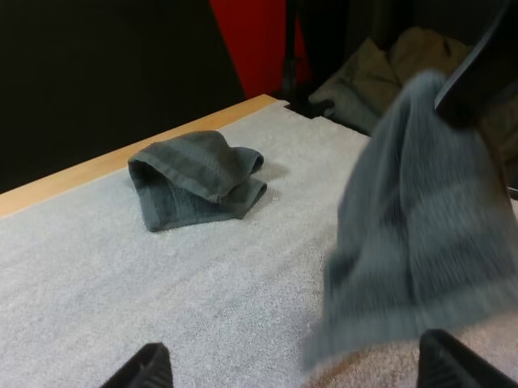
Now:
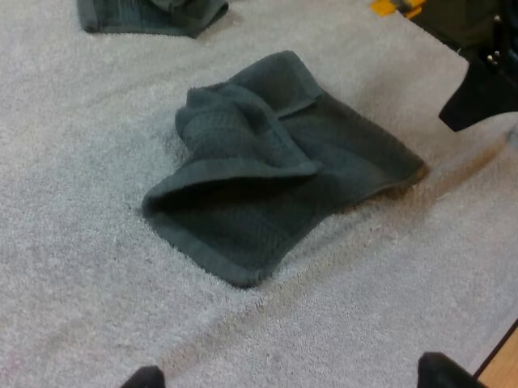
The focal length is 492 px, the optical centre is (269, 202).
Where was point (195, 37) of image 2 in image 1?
[242, 218]
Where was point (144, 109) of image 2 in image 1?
[205, 292]
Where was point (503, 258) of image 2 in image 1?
out of view
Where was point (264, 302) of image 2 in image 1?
out of view
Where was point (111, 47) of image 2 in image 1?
[172, 241]
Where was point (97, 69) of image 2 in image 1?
[162, 263]
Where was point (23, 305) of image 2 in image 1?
out of view
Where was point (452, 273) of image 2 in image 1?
out of view
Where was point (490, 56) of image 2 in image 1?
moved
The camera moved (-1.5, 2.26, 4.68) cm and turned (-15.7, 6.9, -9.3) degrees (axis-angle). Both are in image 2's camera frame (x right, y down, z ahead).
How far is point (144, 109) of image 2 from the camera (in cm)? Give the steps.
Match in image 1: (205, 292)
Lens distortion: small
Without the rotation = (205, 292) rotated by (15.7, -6.9, 9.3) degrees = (141, 140)
Shift in y = 140 - 109 = 31 px
Pixels from centre = 140 - 202 = -62 px
Depth = (focal length × move down - pixels from centre × move ahead) / shift = (492 × 2.26 - (-62) × 4.68) / 31 = (1111.92 - (-290.16)) / 31 = 1402.08 / 31 = 45.2 cm
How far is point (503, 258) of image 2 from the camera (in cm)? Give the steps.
Match in image 1: out of view, so can't triangulate
Depth ≈ 44.3 cm
